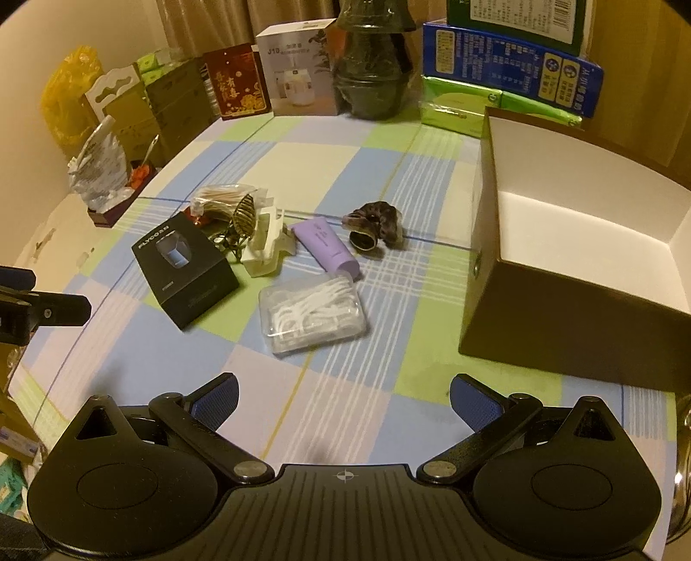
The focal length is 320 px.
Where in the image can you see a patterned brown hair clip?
[243, 216]

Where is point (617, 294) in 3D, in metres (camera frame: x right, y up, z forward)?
(0.164, 0.003, 0.142)

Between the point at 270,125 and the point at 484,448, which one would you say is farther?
the point at 270,125

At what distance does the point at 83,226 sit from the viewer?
3.174 ft

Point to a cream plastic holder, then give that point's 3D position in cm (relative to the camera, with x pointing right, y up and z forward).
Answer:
(264,246), at (-8.1, 5.3, 31.9)

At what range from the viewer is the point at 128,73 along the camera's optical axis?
1.00 m

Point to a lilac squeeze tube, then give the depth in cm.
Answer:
(326, 248), 30.8 cm

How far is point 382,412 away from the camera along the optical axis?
0.23m

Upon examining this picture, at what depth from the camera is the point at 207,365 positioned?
0.27 meters

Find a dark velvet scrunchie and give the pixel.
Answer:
(374, 229)

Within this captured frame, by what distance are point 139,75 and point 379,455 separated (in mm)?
1719

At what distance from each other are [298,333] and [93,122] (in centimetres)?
151.8

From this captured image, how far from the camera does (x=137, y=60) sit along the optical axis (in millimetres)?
937

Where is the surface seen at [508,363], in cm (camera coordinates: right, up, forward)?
(13.9, -5.5, 24.4)

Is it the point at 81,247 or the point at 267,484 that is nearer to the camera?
the point at 267,484

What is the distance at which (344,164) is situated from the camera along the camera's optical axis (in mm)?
432

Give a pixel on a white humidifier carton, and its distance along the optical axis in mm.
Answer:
[298,71], 465 mm

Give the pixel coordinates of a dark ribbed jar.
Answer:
(374, 65)

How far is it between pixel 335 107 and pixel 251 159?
189 millimetres

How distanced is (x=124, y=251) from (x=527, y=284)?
47.7cm

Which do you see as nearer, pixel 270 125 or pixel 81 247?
pixel 270 125

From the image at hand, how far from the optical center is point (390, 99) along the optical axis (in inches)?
18.37

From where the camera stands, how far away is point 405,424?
0.748ft
